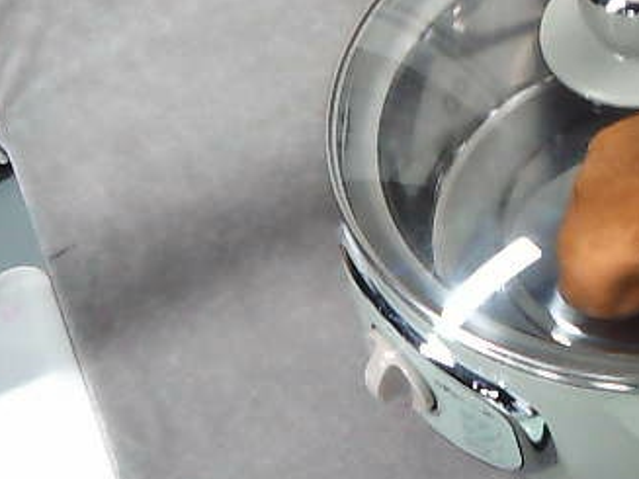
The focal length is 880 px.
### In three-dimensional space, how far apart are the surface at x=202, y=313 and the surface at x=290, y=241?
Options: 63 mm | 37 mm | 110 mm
63 mm

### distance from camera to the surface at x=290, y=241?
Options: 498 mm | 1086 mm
498 mm

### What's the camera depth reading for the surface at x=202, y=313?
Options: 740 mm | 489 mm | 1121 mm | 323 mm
489 mm

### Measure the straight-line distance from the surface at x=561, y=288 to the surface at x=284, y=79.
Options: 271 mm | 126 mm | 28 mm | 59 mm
271 mm

